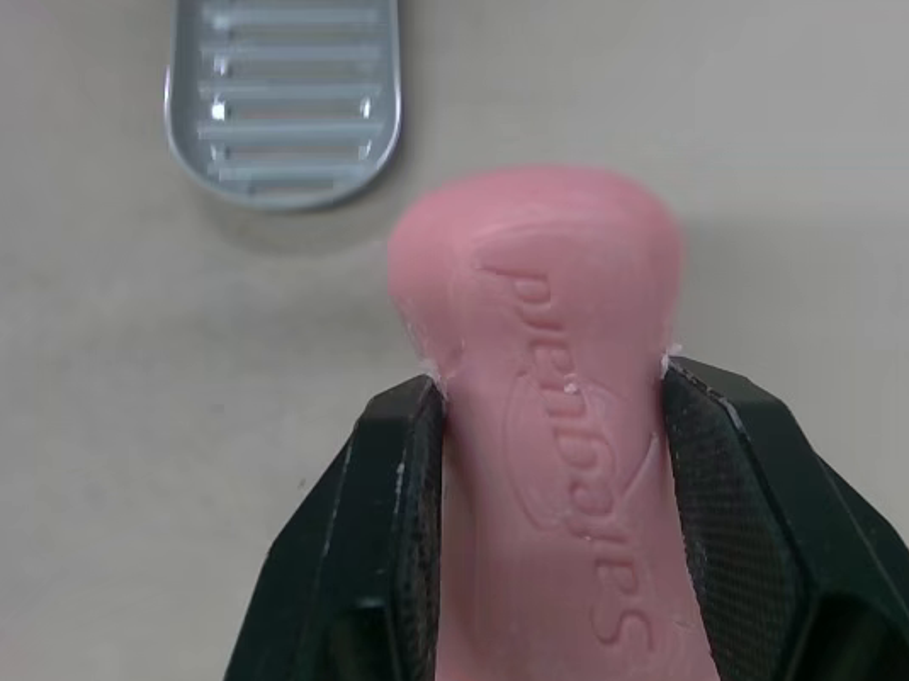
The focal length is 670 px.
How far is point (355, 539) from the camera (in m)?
0.06
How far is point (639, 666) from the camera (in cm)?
8.8
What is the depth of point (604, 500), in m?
0.09
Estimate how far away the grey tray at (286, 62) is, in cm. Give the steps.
True size ≈ 5.7 cm
Edge pixels: (172, 62), (398, 62)
Apparent size = 398 - 172 = 226 px
Depth = focal length * true size / apparent size = 670 * 5.7 / 226 = 16.9 cm
